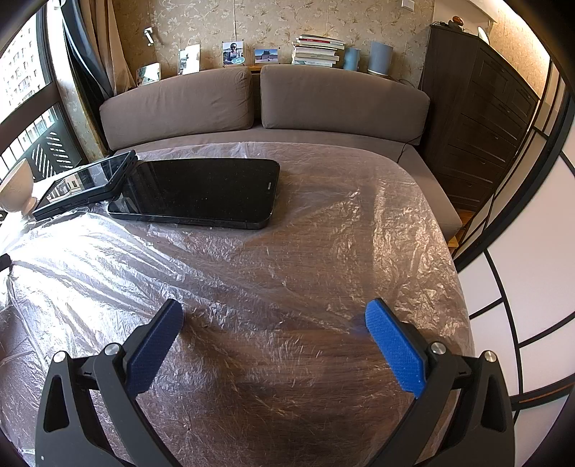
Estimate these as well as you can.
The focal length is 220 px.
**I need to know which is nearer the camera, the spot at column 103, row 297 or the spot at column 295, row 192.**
The spot at column 103, row 297

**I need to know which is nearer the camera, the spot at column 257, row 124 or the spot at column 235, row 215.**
The spot at column 235, row 215

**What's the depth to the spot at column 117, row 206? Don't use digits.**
Six inches

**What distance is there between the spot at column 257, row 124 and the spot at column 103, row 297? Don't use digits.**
Forty-five inches

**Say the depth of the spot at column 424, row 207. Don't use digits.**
Six inches

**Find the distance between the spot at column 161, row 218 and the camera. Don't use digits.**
Five inches

